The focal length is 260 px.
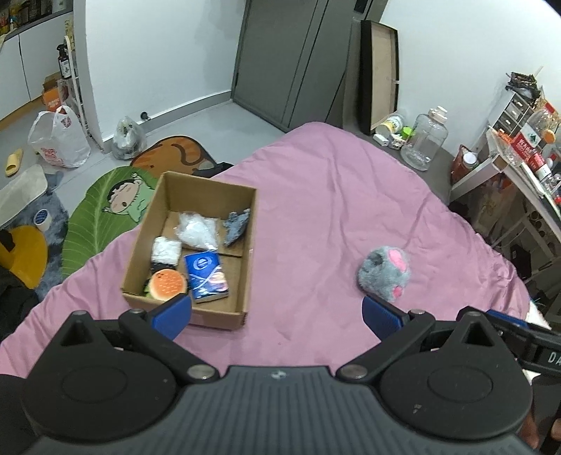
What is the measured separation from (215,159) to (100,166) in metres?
0.599

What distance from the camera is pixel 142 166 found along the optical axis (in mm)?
1097

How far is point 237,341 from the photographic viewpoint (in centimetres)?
35.1

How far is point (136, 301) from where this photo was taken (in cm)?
27.0

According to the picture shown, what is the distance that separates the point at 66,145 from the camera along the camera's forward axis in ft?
2.840

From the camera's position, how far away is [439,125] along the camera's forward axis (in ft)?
2.153

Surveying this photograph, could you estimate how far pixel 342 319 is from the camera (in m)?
0.395

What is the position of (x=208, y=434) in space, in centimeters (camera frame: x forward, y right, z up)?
(3.9, -1.4, -3.9)

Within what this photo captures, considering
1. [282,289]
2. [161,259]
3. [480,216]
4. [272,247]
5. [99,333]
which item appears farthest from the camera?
[480,216]

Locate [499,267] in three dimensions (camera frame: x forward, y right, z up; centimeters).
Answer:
(52.6, 61.4, -9.3)

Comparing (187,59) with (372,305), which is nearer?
(372,305)

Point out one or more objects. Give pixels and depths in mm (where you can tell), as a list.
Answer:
- cardboard box [196, 252]: 406 mm
- blue tissue pack [207, 272]: 368 mm
- burger toy [167, 285]: 315 mm
- grey scrap [237, 226]: 406 mm
- clear bag [195, 231]
- pink bedcover [333, 196]: 545 mm

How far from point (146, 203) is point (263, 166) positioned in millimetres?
663

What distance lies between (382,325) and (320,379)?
0.218 ft

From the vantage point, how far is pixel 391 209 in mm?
562

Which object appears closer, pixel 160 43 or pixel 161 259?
pixel 161 259

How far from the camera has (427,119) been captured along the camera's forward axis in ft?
2.214

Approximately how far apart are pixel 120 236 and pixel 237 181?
9.99 inches
